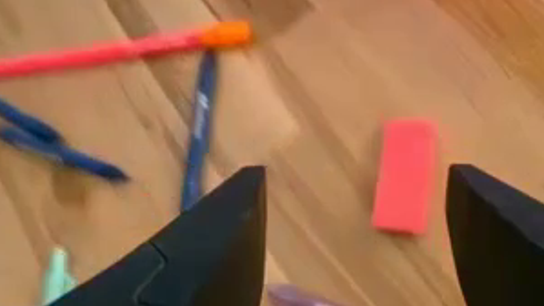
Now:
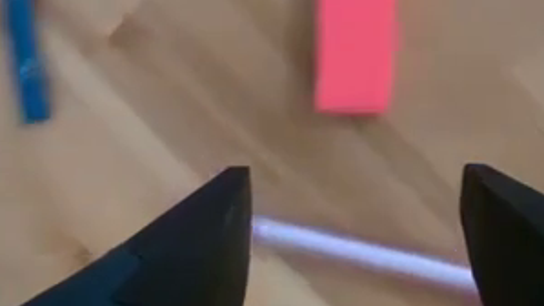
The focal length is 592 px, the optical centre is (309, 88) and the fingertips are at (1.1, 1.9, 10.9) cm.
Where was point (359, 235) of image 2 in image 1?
out of view
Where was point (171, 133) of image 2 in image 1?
[272, 239]
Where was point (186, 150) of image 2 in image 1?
[282, 255]
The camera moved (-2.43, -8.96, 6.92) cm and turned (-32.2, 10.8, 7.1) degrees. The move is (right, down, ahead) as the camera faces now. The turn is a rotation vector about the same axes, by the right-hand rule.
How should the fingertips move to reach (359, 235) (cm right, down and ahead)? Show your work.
Same point in image 1: out of view, so can't triangulate
Depth by eye ≈ 18.0 cm
Right of the camera = (x − centre x) × depth / focal length = (359 − 309) × 18.0 / 592 = 1.5 cm
Down from the camera = (y − centre y) × depth / focal length = (235 − 88) × 18.0 / 592 = 4.5 cm
Offset = (right, down, depth) − fingertips = (1.5, 4.5, 18.0) − (1.1, 1.9, 10.9) = (0.4, 2.6, 7.1) cm
Between the fingers? no
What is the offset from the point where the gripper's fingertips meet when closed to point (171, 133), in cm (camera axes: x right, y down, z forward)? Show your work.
Same point in image 1: (272, 239)
Lens distortion: small
With the camera's turn undone = (272, 239) rotated by (32.2, -10.8, -7.1) degrees = (151, -93)
Disparity in y = -93 − 133 = -226 px
Pixels from centre = -93 − 88 = -181 px
Depth = (focal length × move down − pixels from centre × move ahead) / disparity = (592 × (-8.96) − (-181) × 6.92) / (-226) = (-5304.32 − (-1252.52)) / (-226) = -4051.8 / (-226) = 17.9 cm
Right of the camera = (x − centre x) × depth / focal length = (171 − 309) × 17.9 / 592 = -4.2 cm
Down from the camera = (y − centre y) × depth / focal length = (133 − 88) × 17.9 / 592 = 1.4 cm
Offset = (right, down, depth) − fingertips = (-4.2, 1.4, 17.9) − (1.1, 1.9, 10.9) = (-5.3, -0.5, 7.0) cm
Between the fingers? no
